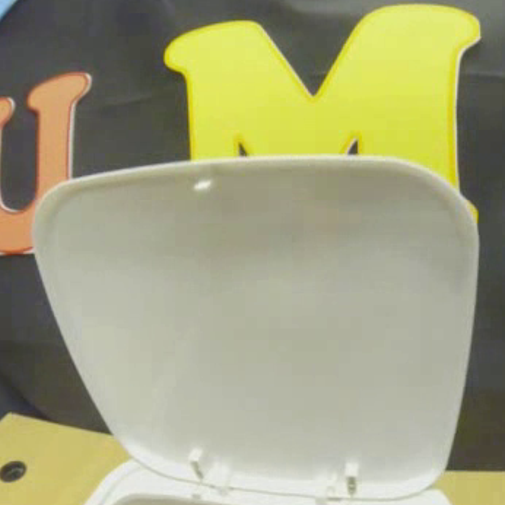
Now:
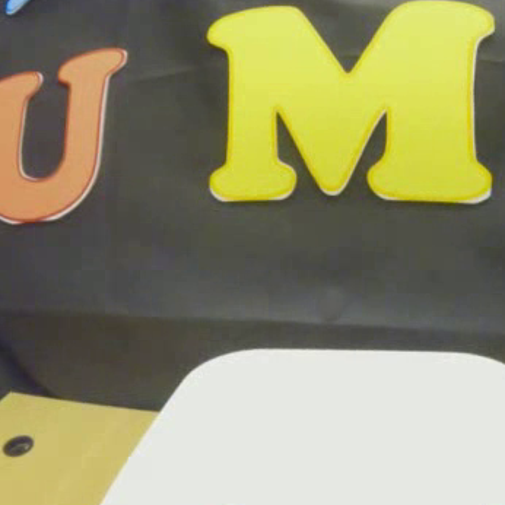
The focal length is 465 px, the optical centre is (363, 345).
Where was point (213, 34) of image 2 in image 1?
[170, 55]
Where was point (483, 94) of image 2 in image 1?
[468, 115]
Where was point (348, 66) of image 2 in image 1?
[313, 87]
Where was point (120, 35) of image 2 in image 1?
[84, 57]
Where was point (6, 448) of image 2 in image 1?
[2, 472]
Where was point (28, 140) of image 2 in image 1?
[4, 170]
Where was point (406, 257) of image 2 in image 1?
hidden
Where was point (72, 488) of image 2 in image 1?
out of view
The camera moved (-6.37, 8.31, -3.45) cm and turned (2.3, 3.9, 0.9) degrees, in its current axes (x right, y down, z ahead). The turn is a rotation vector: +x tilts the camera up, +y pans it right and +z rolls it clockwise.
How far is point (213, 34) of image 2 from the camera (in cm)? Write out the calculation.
Match in image 1: (170, 55)
Lens distortion: too large to triangulate
Estimated depth ≈ 44.4 cm
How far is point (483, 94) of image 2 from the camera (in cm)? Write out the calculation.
Match in image 1: (468, 115)
Lens distortion: too large to triangulate
Estimated depth ≈ 45.2 cm
